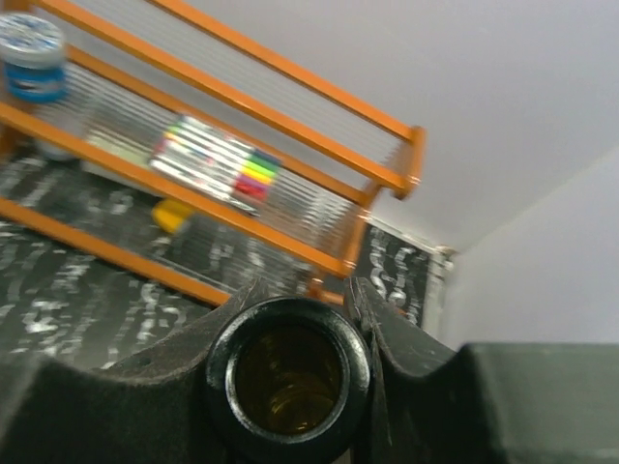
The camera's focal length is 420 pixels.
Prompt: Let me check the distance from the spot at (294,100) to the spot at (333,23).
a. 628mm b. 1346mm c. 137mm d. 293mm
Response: c

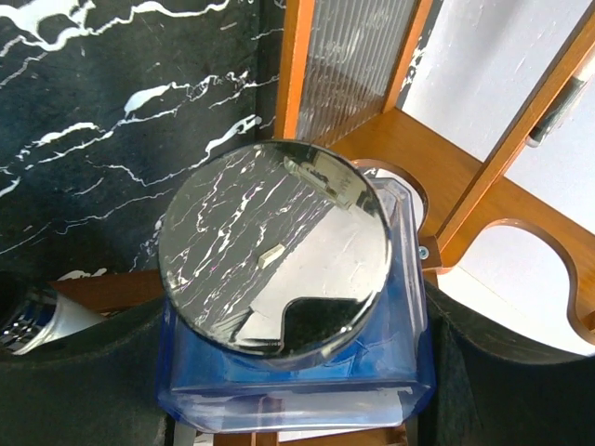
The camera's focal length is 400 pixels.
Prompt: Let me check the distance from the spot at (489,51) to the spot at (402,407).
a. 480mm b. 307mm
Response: a

